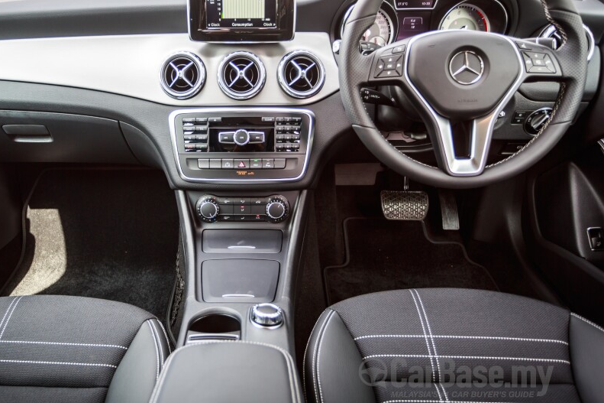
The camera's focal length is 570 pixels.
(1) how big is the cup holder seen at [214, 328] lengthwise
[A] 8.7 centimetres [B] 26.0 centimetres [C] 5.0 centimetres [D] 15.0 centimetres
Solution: A
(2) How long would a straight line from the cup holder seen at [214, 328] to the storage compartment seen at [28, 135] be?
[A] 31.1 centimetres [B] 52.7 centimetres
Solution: B
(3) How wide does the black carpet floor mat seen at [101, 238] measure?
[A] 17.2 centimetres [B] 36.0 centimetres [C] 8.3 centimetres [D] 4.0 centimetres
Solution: B
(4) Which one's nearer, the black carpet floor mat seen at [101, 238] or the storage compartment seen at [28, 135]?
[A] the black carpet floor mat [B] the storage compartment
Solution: B
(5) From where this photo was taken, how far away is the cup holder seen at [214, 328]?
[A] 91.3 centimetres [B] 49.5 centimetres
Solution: A
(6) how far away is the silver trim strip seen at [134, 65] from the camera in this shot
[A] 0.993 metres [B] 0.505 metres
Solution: A
